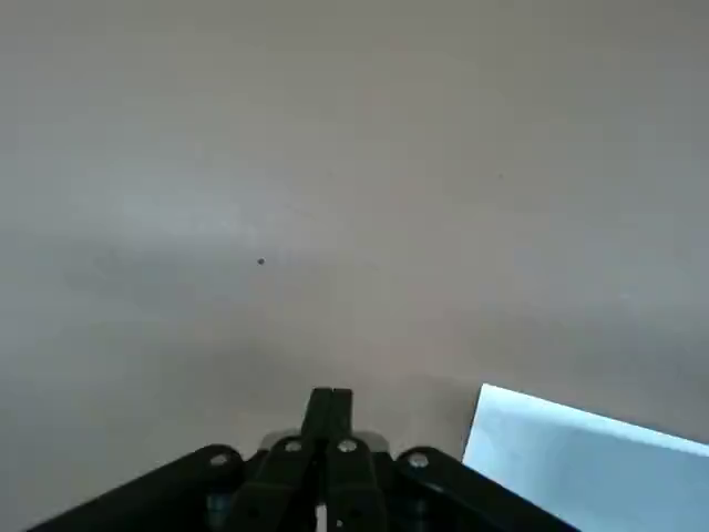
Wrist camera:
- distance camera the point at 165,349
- 257 mm.
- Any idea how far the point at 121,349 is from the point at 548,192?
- 263 mm.
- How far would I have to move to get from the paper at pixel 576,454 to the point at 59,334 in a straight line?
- 309 mm.
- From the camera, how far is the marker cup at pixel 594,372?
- Marker cup not visible.
